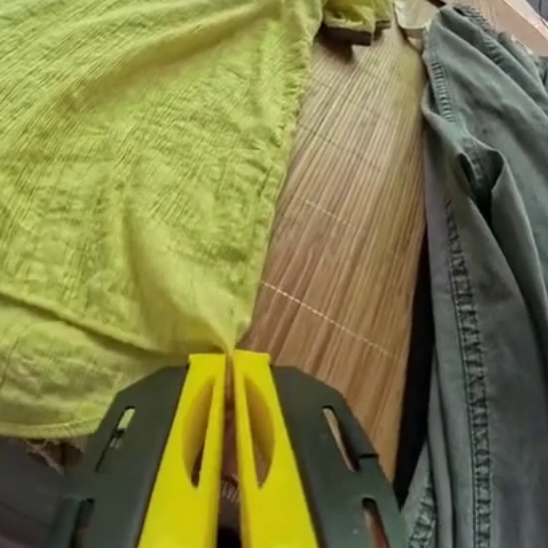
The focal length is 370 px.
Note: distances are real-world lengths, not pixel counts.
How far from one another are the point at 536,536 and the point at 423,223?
234mm

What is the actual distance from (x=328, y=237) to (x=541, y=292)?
0.138 meters

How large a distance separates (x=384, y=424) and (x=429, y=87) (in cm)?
34.9

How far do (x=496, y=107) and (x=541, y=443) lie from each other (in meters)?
0.257

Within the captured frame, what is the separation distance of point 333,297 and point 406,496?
12.6 cm

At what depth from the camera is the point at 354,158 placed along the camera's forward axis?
29.1cm

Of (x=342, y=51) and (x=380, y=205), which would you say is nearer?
(x=380, y=205)

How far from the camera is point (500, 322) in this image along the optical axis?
8.03 inches

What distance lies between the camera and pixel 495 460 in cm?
17.9

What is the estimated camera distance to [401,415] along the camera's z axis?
0.683 feet

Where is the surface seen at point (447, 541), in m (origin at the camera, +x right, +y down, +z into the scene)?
(0.103, 0.141, 0.160)

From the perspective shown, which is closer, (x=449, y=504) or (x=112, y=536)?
(x=112, y=536)

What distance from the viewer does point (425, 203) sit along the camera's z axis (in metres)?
0.290

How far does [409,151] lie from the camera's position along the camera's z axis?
0.324 m

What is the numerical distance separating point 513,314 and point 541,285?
0.025m

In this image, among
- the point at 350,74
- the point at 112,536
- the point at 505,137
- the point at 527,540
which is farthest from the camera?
the point at 350,74

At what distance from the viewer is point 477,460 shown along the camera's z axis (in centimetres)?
18.1

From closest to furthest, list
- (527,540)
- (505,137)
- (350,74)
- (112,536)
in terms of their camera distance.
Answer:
(112,536) < (527,540) < (505,137) < (350,74)

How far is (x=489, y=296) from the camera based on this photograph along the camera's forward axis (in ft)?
0.702

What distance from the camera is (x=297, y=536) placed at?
58mm

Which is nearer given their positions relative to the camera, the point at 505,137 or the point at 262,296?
the point at 262,296

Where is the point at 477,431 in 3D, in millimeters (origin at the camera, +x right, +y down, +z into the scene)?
(123, 84, 189)

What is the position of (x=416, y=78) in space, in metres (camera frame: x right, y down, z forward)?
(0.162, -0.230, 0.395)
